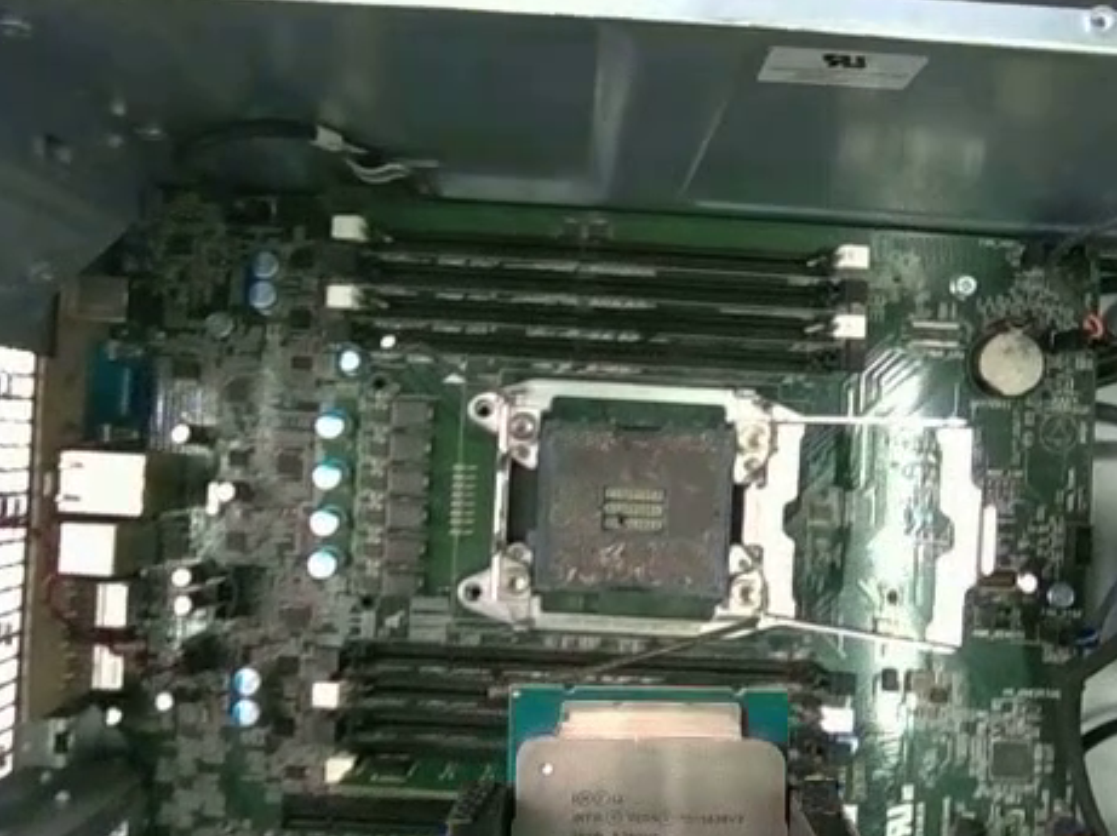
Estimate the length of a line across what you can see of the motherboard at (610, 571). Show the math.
Real span ≈ 28.8 cm
Endpoints: (149, 540), (1082, 603)
Apparent span = √((1082 - 149)² + (603 - 540)²) = 935 px
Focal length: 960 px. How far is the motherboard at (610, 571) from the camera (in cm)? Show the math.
Distance from the camera = focal length × real span / apparent span = 960 × 28.8 / 935 = 29.6 cm
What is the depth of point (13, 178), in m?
0.195
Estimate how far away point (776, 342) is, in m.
0.295
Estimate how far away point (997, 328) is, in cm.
29.6
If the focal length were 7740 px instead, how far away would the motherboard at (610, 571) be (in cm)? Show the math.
Distance from the camera = focal length × real span / apparent span = 7740 × 28.8 / 935 = 238.4 cm
